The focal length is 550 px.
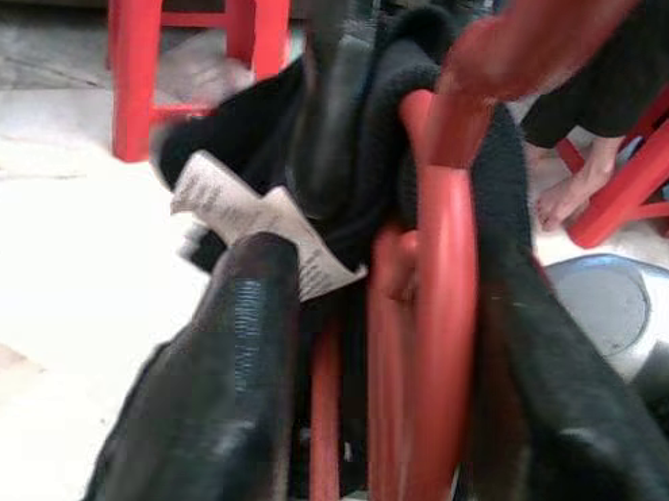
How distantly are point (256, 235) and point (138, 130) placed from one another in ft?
3.31

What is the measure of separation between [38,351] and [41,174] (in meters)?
0.34

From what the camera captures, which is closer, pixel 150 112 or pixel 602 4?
pixel 602 4

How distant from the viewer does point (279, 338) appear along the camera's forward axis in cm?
7.0

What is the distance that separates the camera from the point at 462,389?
7.1 centimetres

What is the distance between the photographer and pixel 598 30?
0.204 feet

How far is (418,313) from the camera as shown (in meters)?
0.07

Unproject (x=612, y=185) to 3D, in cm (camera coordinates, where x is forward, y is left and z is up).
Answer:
(121.4, -61.7, 14.5)

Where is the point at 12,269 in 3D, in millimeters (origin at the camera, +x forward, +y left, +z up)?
(864, 514, -30)

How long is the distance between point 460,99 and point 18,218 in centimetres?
100.8

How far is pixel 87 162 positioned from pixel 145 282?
0.28m

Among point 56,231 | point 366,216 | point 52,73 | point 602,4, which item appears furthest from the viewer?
point 52,73

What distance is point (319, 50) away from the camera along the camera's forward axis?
108 mm

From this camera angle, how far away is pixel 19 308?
835 millimetres

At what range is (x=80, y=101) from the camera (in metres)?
1.09

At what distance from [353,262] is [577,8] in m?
0.06

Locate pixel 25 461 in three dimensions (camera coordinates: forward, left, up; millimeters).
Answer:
(731, 411, -280)

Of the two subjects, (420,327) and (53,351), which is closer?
(420,327)

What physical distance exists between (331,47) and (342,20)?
1.0 cm

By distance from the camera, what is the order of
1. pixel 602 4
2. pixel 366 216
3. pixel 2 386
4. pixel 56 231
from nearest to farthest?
pixel 602 4 → pixel 366 216 → pixel 2 386 → pixel 56 231

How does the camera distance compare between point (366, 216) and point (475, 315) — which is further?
point (366, 216)

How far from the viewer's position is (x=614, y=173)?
128.5 cm

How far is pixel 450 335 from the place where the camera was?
70 mm
